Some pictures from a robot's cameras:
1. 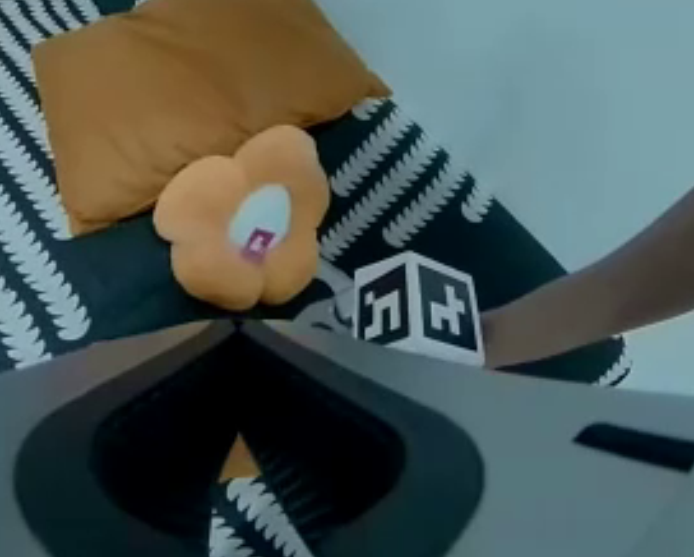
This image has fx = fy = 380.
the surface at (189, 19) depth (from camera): 18.6 inches.
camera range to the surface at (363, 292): 11.7 inches.
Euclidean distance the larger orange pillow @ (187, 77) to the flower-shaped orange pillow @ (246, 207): 8.2 inches.
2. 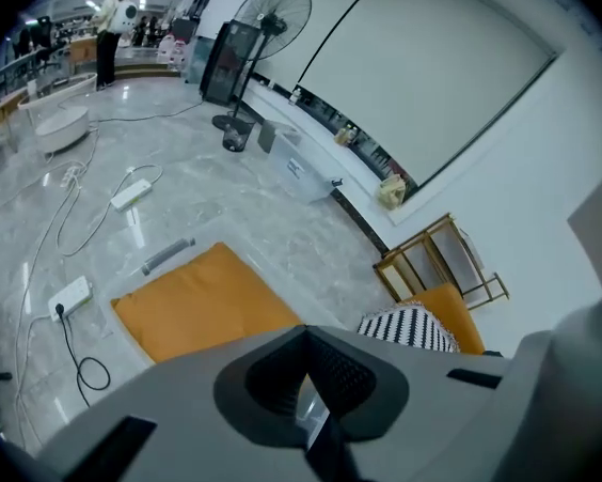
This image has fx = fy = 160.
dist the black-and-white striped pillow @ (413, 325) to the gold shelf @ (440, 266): 23.3 inches.
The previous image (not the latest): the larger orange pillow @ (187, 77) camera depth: 18.1 inches.
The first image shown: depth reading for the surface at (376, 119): 25.3 inches.
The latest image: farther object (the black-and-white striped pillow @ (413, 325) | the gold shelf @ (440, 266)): The gold shelf.
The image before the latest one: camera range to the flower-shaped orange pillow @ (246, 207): 20.1 inches.
